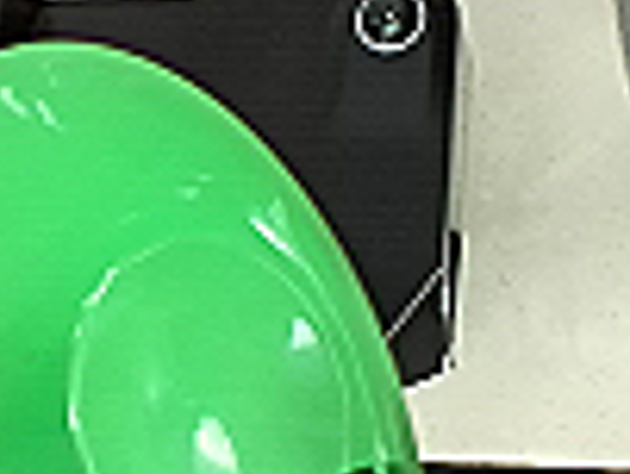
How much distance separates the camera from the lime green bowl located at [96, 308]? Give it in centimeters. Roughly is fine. Around 18 cm.
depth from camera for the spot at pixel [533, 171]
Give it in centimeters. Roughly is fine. Around 68 cm.
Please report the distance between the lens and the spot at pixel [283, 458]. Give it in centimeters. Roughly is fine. Around 16 cm.
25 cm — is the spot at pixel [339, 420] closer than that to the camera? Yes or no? Yes.
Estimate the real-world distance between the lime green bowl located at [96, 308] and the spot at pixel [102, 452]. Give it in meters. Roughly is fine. Around 0.05 m.
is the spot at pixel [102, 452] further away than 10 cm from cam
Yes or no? Yes.
